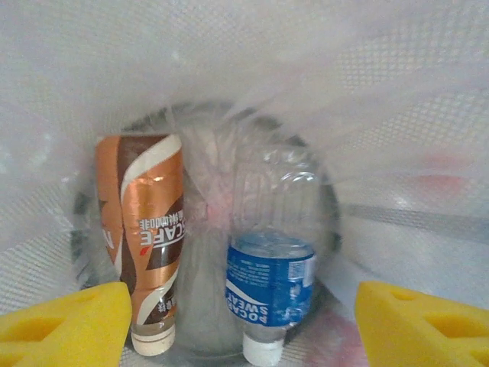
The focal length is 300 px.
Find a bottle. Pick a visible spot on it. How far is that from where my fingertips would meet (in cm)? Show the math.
Where the fingertips would meet: at (242, 298), depth ≈ 9.3 cm
Bottle: at (140, 167), depth ≈ 19.8 cm
Ahead = object depth - fingertip depth = 19.8 - 9.3 = 10.5 cm
Right of the fingertips ≈ -6.7 cm
Down from the fingertips ≈ -4.6 cm
Total distance = sqrt(ahead^2 + right^2 + down^2) = sqrt(10.5^2 + (-6.7)^2 + (-4.6)^2) = 13.3 cm
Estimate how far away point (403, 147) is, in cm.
14.2
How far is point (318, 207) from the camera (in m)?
0.223
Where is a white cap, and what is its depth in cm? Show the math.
Position in the image: (262, 355)
Edges: (243, 348), (280, 354)
Span in the image = sqrt((280 - 243)^2 + (354 - 348)^2) = 37 px
Real span ≈ 2.8 cm
Depth = focal length * real span / span in the image = 300 * 2.8 / 37 = 22.7 cm
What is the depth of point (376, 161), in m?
0.165
